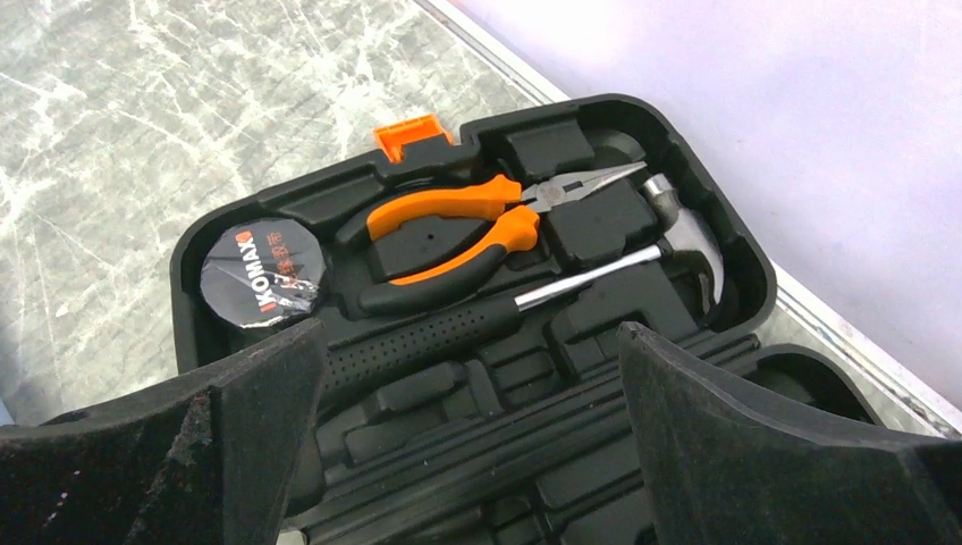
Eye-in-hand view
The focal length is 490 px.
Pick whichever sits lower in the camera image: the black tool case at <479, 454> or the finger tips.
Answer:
The black tool case at <479, 454>.
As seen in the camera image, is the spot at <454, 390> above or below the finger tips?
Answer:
Below.
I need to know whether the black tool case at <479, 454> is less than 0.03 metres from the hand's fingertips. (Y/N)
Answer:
N.
